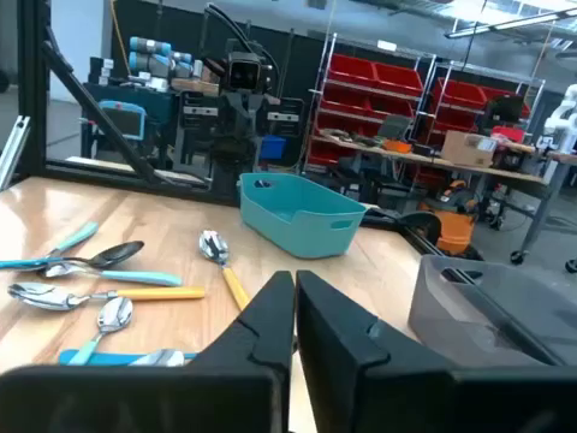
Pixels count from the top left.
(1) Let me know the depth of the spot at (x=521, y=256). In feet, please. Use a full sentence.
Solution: In camera coordinates, the spot at (x=521, y=256) has a depth of 11.4 ft.
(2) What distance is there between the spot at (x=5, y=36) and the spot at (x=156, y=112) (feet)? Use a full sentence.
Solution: The segment joining the spot at (x=5, y=36) and the spot at (x=156, y=112) has a length of 9.8 ft.
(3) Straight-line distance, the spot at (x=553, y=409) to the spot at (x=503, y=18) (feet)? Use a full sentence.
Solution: A straight line from the spot at (x=553, y=409) to the spot at (x=503, y=18) would be 19.1 ft long.
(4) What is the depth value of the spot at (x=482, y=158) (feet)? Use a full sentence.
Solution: The image puts the spot at (x=482, y=158) at a depth of 10.2 ft.
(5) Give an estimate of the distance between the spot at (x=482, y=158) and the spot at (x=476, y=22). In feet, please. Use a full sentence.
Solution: The 3D distance between the spot at (x=482, y=158) and the spot at (x=476, y=22) comes to 8.5 ft.
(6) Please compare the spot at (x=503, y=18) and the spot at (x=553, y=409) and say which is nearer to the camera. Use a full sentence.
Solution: Between the spot at (x=503, y=18) and the spot at (x=553, y=409), the one more in the foreground is the spot at (x=553, y=409).
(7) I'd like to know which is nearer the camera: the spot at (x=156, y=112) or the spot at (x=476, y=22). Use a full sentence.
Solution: The spot at (x=156, y=112) and the spot at (x=476, y=22) differ in depth, and the closer of them is the spot at (x=156, y=112).
